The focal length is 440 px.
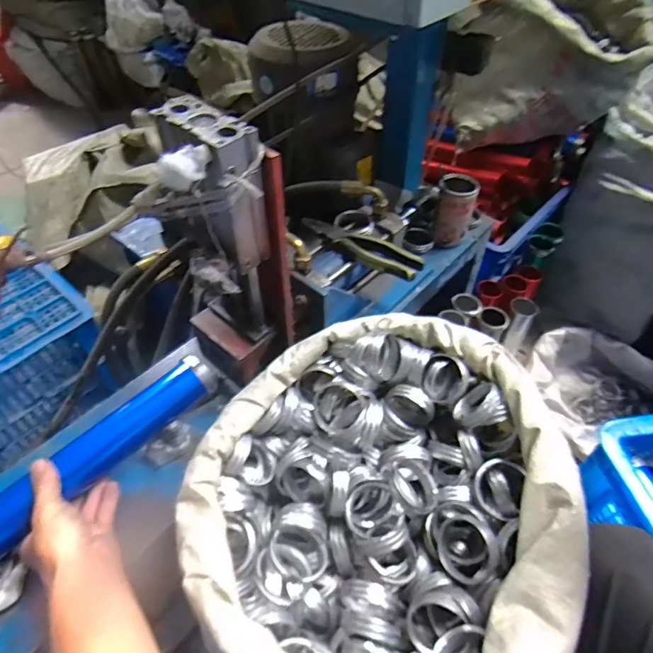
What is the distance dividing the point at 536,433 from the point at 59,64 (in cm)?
249.0

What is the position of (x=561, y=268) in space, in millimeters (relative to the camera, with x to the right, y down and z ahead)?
(619, -152, 1161)

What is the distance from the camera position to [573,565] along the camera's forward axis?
1.205 ft

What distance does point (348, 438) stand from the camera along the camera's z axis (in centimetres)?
47.7

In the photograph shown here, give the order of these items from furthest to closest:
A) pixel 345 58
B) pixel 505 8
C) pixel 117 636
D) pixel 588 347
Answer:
pixel 588 347, pixel 505 8, pixel 345 58, pixel 117 636

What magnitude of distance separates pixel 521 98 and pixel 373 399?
0.751 metres

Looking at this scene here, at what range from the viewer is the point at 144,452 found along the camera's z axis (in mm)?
538

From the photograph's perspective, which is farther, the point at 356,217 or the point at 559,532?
the point at 356,217

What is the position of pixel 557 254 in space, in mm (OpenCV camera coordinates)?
(603, -187, 1152)

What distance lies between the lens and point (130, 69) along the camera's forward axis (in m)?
1.697

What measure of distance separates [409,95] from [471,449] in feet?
1.776

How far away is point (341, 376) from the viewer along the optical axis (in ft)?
1.658

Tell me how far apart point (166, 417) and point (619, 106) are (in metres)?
1.106

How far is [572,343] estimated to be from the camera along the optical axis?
1.120 m

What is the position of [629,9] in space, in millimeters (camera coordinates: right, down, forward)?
(639, -667, 930)

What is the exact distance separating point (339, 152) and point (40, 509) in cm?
65.6

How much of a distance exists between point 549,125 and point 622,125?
0.180 meters

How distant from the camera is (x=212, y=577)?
0.371 m

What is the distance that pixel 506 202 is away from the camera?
3.333ft

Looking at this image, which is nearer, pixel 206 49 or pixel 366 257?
pixel 366 257

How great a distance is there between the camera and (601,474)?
0.575 m

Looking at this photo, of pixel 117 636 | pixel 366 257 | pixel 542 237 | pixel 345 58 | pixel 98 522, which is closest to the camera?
pixel 117 636

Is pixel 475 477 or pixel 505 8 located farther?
pixel 505 8
